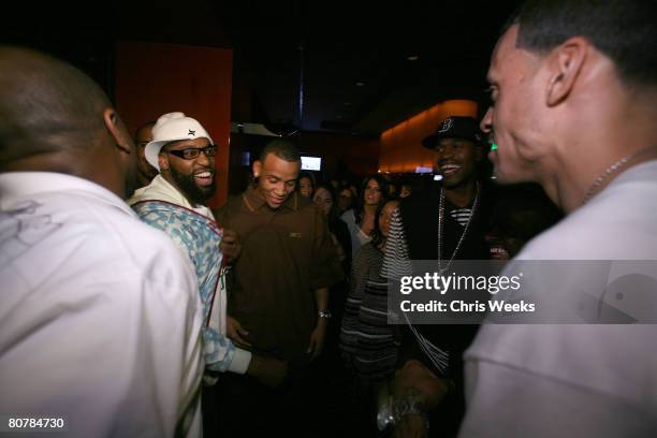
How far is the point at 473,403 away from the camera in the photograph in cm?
48

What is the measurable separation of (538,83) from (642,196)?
1.03ft

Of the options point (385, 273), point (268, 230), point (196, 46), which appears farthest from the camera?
point (196, 46)

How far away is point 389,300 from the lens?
78.5 inches

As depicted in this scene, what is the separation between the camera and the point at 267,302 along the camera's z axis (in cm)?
236

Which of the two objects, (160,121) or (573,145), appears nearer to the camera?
(573,145)

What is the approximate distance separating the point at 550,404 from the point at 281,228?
7.35 ft

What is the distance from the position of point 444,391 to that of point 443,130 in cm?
163

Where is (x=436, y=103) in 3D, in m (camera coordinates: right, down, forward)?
(3.12, -3.33, 9.23)

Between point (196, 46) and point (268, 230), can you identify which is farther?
point (196, 46)

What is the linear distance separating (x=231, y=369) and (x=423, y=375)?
3.03ft

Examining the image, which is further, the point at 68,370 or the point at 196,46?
the point at 196,46

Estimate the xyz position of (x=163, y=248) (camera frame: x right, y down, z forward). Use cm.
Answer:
(-36, 7, 71)

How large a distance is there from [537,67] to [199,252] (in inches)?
62.8

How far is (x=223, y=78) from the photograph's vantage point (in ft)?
13.3

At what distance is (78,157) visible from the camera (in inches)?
30.0

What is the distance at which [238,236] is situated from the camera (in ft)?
7.67

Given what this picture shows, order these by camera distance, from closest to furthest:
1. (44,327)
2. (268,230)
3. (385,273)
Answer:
1. (44,327)
2. (385,273)
3. (268,230)

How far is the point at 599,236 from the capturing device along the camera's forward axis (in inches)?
17.5

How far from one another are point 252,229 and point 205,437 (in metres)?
1.40

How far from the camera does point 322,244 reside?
8.90 feet

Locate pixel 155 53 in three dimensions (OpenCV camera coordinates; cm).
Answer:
(-208, -199, 383)

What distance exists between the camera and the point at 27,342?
1.76 feet
